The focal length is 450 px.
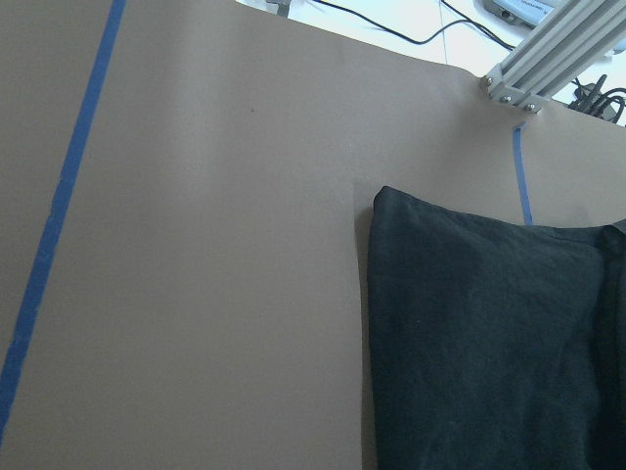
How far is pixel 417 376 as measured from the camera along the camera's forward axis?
33.7cm

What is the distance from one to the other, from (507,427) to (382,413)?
10.6 cm

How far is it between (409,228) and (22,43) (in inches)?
13.00

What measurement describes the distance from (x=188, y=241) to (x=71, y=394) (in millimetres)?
118

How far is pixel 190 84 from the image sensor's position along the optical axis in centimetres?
37.1

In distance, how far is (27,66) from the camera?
1.083 ft

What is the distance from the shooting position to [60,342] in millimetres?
272

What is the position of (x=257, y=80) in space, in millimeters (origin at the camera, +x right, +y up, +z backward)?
(-48, 136, -396)

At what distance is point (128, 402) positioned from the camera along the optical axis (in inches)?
10.73

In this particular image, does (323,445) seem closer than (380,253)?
Yes

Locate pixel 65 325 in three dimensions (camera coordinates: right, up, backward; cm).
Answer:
(-15.1, -5.3, -27.6)

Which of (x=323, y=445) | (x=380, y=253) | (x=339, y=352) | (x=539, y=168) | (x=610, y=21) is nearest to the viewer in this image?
(x=323, y=445)

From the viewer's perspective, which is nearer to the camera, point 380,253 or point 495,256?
point 380,253

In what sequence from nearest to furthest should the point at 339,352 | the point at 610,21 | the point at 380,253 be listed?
the point at 339,352, the point at 380,253, the point at 610,21

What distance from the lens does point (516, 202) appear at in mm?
449

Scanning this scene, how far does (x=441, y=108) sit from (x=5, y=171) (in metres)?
0.381

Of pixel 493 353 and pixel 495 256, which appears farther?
pixel 495 256

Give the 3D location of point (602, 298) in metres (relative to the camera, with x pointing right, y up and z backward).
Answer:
(0.277, -0.058, -0.435)

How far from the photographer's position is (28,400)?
10.08 inches

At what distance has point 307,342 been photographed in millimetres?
324

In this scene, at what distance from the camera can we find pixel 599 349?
0.409 metres

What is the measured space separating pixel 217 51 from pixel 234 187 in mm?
131

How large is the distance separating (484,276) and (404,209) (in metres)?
0.093
